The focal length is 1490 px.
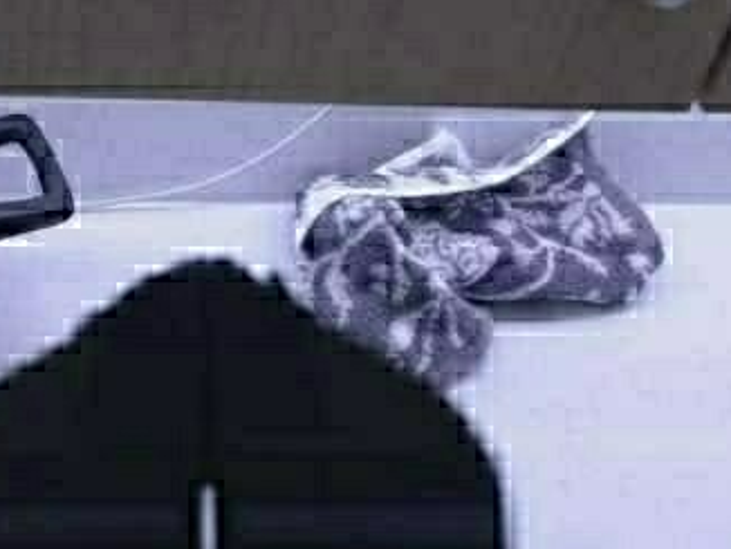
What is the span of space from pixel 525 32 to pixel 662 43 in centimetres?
3.5

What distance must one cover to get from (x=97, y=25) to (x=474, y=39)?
89mm

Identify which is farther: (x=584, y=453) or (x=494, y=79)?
(x=584, y=453)

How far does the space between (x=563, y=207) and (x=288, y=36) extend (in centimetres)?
50.3

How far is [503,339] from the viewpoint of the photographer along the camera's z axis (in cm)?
79.2

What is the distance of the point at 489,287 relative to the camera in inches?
31.52

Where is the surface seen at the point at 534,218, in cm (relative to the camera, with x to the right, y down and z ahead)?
(9.2, -3.1, 82.0)

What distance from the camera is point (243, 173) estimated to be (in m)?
0.772

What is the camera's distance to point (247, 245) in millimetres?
797

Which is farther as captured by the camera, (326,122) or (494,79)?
(326,122)

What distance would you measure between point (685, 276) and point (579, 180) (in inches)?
3.28

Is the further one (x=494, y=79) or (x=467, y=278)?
(x=467, y=278)

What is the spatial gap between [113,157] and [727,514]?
348 millimetres

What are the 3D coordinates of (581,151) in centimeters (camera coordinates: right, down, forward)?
(12.0, -6.9, 84.5)

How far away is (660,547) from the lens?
0.710 metres

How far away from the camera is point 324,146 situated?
76.9cm

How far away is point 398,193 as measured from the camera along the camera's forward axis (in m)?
0.756

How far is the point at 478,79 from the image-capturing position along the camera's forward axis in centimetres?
36.1

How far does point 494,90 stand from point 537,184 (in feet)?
1.565

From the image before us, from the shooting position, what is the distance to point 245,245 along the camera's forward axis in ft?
2.615

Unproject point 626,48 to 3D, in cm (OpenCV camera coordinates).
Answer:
(6.3, -5.5, 36.4)
